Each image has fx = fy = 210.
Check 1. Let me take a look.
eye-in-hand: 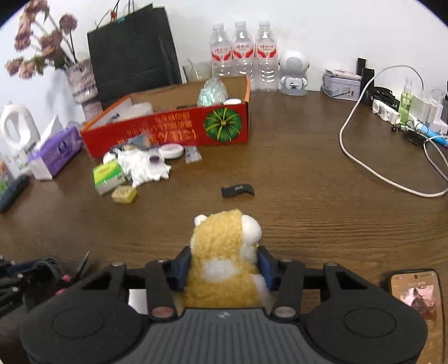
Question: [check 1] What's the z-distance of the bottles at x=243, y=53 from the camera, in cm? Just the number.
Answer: 46.2

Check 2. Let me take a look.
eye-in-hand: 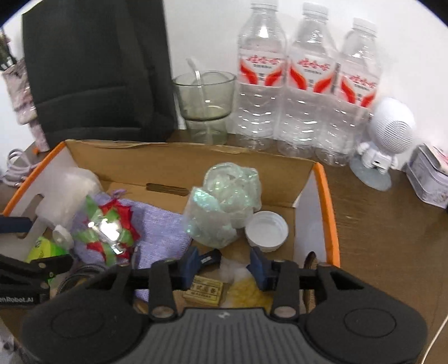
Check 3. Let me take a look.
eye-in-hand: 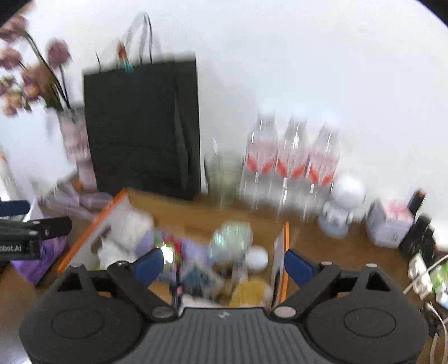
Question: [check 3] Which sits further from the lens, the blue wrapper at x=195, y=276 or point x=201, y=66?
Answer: point x=201, y=66

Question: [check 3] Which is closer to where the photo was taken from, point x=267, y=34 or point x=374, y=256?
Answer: point x=267, y=34

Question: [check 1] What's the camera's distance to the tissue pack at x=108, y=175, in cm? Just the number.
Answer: 28.2

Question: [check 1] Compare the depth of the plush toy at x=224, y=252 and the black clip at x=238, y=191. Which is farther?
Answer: black clip

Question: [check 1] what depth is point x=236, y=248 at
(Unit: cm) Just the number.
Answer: 12.2

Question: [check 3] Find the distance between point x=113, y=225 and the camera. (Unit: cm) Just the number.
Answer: 36.5

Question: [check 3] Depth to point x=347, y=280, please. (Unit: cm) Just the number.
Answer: 7.7

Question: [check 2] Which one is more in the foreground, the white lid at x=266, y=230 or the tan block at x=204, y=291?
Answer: tan block

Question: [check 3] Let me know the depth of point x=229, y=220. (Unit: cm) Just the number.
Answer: 37.2

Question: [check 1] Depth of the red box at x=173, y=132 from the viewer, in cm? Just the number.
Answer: 31.6

